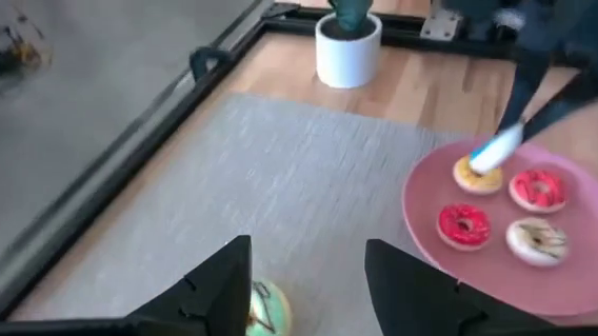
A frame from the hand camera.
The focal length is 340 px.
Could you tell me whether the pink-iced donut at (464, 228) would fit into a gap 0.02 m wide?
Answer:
No
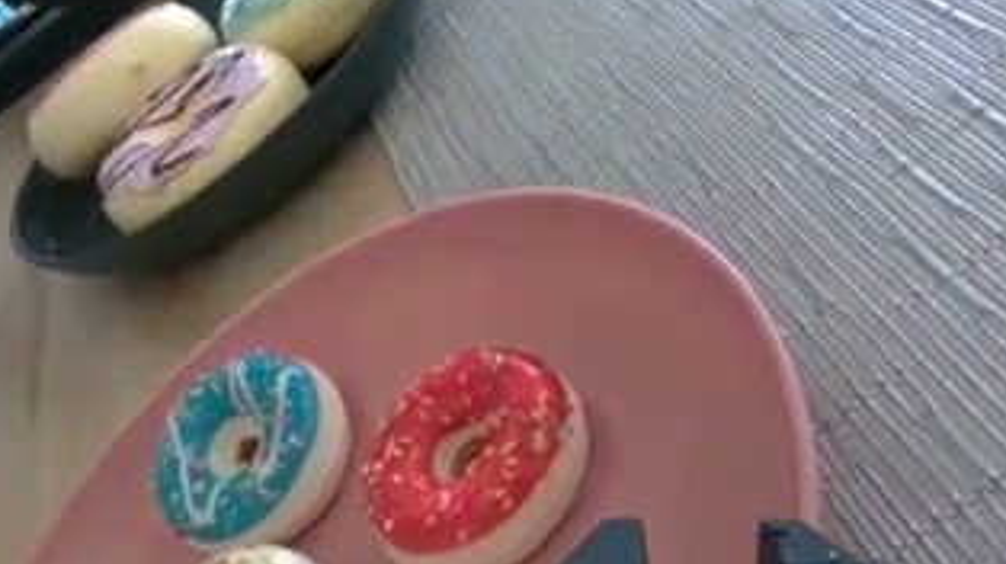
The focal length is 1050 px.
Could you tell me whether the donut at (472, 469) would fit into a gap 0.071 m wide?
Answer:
Yes
